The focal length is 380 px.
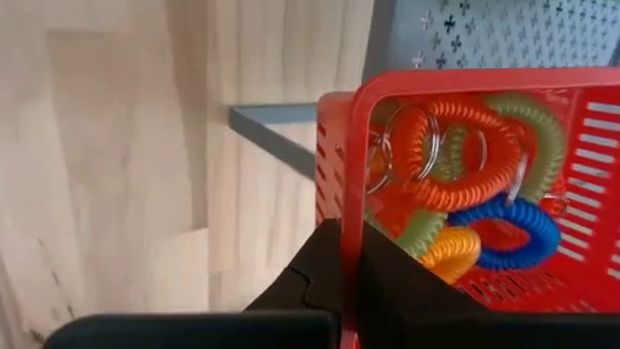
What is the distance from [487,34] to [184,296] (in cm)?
29.7

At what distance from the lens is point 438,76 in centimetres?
7.7

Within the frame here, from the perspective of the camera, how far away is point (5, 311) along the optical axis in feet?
0.82

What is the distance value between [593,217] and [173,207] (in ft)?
0.85

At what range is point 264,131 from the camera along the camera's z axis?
0.813ft

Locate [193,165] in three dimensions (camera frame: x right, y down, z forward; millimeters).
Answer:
(-88, -7, 287)

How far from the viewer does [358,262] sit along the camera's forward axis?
84 millimetres

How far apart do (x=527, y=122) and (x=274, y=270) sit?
0.951 feet

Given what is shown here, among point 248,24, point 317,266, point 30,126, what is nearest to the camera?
point 317,266

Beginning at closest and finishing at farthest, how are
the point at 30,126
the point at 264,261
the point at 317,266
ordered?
1. the point at 317,266
2. the point at 30,126
3. the point at 264,261

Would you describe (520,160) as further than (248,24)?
No

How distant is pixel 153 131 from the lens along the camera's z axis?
26.0 centimetres

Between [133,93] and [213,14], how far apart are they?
7.5cm

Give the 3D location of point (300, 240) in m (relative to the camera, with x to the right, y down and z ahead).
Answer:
(-0.009, 0.066, 0.381)

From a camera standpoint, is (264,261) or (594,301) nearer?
(594,301)

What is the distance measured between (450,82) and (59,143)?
0.24m

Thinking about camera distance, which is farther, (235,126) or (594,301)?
(235,126)

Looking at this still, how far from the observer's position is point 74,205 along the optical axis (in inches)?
9.82

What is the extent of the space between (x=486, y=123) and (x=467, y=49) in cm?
5.9

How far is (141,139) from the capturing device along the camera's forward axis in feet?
0.85

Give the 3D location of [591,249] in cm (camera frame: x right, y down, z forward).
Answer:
(12.5, 3.3, 16.7)

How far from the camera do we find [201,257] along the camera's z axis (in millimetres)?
322

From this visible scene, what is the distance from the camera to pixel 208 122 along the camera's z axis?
281 mm
